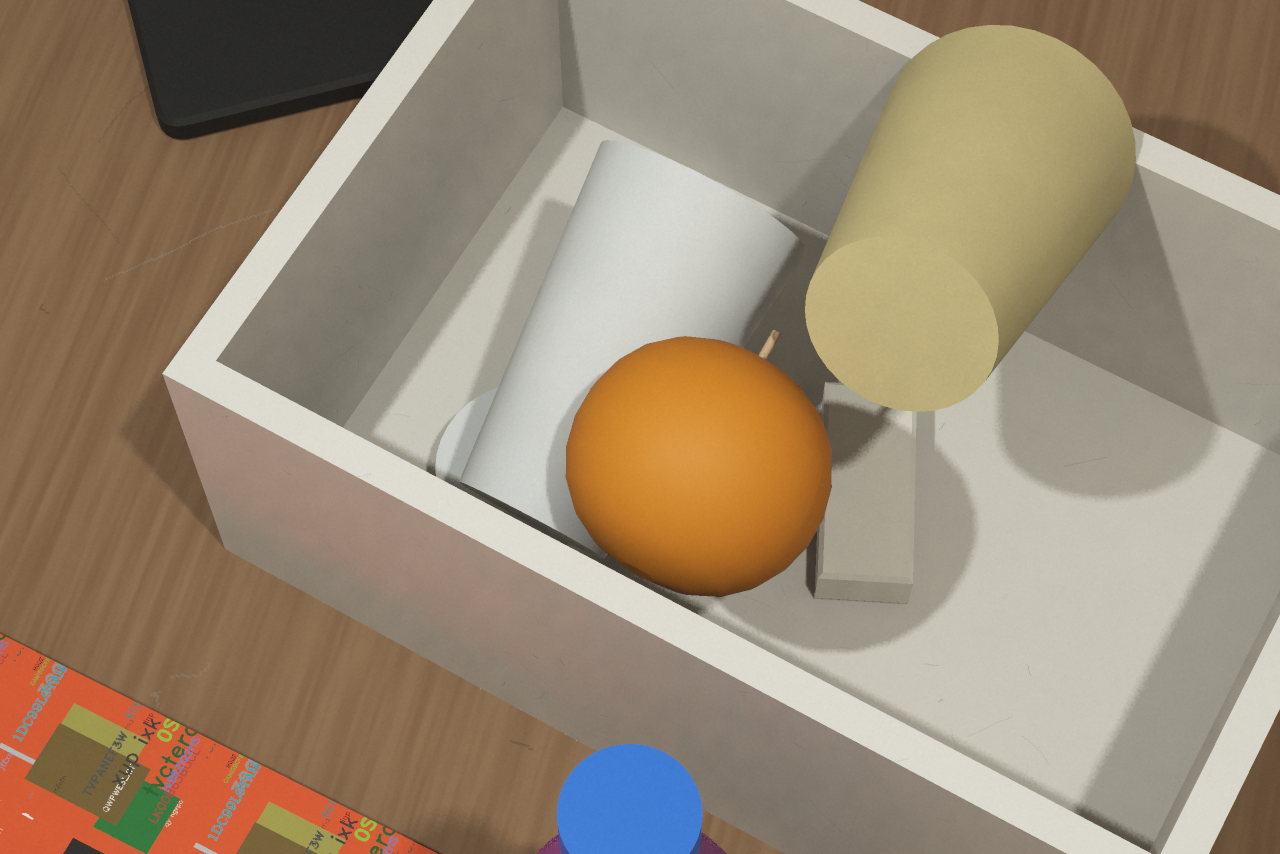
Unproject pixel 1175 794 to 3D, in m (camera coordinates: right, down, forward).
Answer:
(0.158, 0.109, 0.785)

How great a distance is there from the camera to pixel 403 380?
0.845 m

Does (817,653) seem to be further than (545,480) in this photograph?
Yes

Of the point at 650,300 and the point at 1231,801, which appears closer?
the point at 1231,801

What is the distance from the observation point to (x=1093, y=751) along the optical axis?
791 mm

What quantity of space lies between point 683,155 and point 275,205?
0.445ft

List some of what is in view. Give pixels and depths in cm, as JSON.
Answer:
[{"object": "cup", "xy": [967, 213], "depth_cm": 67.3}]

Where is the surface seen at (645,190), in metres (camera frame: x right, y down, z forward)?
(0.002, -0.066, 0.745)

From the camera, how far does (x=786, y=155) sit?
84.0cm

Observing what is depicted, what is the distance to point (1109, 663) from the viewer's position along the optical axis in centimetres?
80.3

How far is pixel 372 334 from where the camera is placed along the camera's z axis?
822mm

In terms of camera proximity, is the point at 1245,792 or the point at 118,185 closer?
the point at 1245,792

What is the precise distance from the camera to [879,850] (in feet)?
2.401

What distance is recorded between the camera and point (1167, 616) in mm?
810

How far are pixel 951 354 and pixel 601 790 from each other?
18.0 centimetres

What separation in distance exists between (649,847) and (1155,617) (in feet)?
1.017

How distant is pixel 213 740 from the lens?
796mm

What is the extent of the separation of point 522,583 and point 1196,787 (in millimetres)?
181
